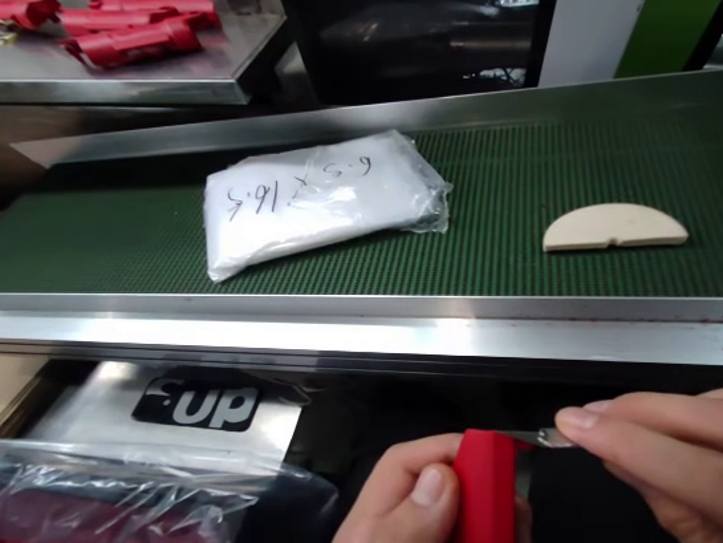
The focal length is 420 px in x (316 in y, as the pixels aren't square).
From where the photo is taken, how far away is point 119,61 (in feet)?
1.375

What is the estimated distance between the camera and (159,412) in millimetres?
596

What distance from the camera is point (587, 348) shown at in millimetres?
253

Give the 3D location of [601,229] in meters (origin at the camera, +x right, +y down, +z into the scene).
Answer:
(0.183, -0.043, 0.303)

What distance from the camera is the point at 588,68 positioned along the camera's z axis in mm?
448

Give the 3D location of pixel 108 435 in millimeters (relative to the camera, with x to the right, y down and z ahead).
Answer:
(-328, 288, 591)

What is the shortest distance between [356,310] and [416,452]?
0.608ft

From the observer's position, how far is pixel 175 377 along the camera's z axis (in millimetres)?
632

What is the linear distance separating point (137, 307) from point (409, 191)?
0.264 metres

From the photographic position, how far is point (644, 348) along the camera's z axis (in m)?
0.239

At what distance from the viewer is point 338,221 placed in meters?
0.388

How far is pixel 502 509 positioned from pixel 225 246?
360 mm

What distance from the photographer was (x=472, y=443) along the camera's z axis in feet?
0.436

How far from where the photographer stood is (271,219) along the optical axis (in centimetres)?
40.9

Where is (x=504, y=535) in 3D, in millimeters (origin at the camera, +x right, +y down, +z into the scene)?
(44, 109, 116)
